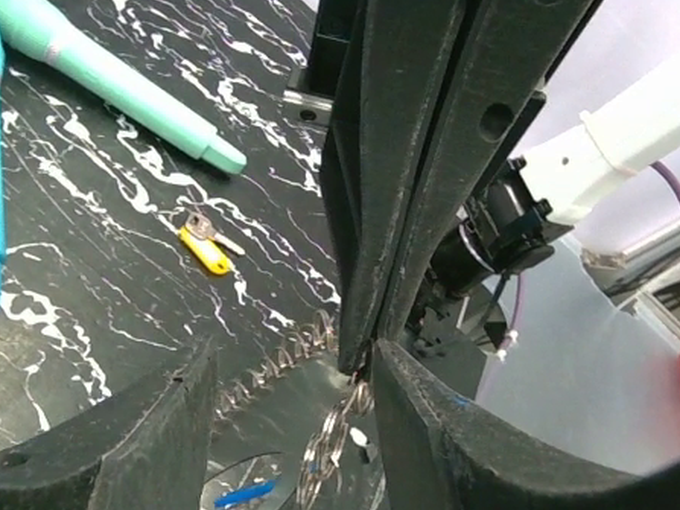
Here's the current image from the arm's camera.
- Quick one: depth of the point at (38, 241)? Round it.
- roughly 38 cm
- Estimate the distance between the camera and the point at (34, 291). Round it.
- roughly 36 cm
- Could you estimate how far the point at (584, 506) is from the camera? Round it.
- roughly 4 cm
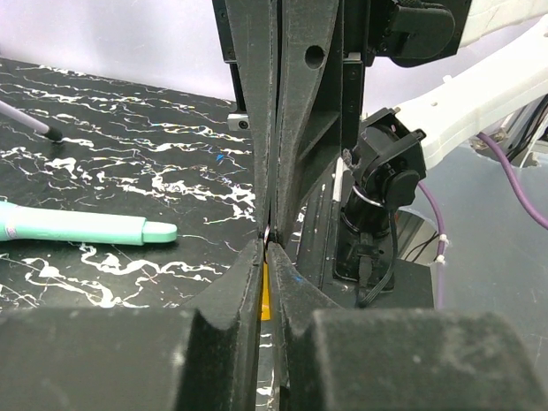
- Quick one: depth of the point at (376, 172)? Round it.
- roughly 36 cm
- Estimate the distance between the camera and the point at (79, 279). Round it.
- roughly 36 cm
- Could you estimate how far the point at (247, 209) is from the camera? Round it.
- roughly 46 cm
